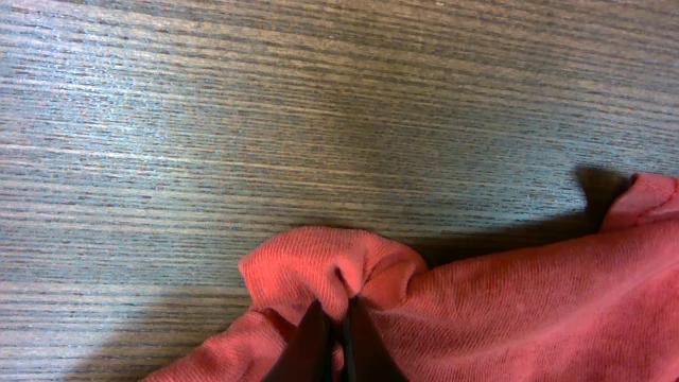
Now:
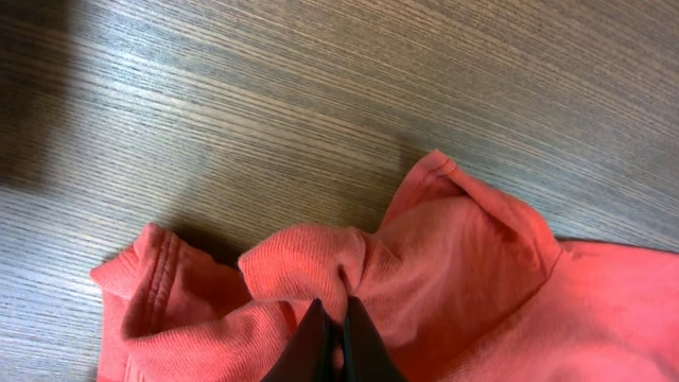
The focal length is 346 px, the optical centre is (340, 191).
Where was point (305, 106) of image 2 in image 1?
[122, 279]
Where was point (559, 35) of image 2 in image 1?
[591, 22]
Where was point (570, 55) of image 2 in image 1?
[620, 54]
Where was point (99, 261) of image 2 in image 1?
out of view
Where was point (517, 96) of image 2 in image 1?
[532, 153]
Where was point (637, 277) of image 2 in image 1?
out of view
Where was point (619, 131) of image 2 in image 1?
out of view
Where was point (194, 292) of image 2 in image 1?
out of view
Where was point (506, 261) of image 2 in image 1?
out of view
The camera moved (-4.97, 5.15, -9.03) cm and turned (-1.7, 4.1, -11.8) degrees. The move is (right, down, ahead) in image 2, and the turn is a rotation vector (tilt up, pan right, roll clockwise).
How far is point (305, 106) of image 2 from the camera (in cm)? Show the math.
In image 1: (122, 279)
Lens distortion: small
With the camera's turn undone = (122, 279) rotated by (1.7, -4.1, 11.8) degrees = (74, 221)
Disparity in x = 74 - 305 = -231 px
Pixels from centre = 74 - 340 = -266 px
Depth = (focal length × move right - pixels from centre × move ahead) / disparity = (346 × (-4.97) - (-266) × (-9.03)) / (-231) = (-1719.62 - 2401.98) / (-231) = -4121.6 / (-231) = 17.8 cm
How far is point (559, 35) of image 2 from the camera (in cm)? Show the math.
In image 1: (591, 22)
Lens distortion: small
With the camera's turn undone = (591, 22) rotated by (1.7, -4.1, 11.8) degrees = (586, 69)
Disparity in y = 69 - 35 = 34 px
Pixels from centre = 69 - 191 = -122 px
Depth = (focal length × move down - pixels from centre × move ahead) / disparity = (346 × 5.15 - (-122) × (-9.03)) / 34 = (1781.9 - 1101.66) / 34 = 680.24 / 34 = 20.0 cm
